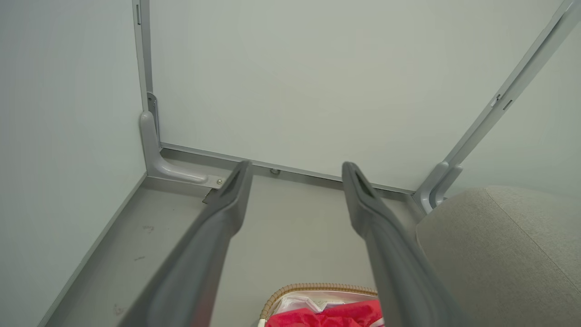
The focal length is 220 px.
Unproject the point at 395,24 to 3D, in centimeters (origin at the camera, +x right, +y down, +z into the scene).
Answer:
(25.1, -31.6, 51.7)

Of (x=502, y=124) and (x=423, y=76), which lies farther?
(x=502, y=124)

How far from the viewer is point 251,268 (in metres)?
0.542

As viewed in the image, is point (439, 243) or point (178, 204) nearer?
point (439, 243)

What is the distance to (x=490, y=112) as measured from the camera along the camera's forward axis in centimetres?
67.5

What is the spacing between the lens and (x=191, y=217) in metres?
0.603

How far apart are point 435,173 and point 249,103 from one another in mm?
704

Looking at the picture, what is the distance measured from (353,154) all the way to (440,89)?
0.309 m

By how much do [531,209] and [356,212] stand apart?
1.984ft

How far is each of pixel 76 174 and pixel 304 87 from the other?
0.510m

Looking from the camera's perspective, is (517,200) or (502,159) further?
(502,159)

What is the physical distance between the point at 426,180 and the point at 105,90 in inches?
38.00

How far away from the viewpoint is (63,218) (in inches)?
12.48

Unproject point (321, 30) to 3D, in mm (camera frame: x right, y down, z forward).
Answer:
(73, -300, 518)

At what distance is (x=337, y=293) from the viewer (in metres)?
0.411

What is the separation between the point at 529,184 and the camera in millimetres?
861

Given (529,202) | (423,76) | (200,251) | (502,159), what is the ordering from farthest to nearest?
(502,159) > (423,76) > (529,202) > (200,251)

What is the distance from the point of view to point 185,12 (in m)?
0.482

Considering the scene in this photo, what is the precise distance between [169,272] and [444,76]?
2.477ft

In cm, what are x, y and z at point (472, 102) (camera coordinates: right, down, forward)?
(55.1, -16.3, 64.8)

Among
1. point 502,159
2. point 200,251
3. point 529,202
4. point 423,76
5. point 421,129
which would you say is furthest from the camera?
point 502,159

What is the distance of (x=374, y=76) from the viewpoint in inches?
23.28

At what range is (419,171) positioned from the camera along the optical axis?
31.53 inches
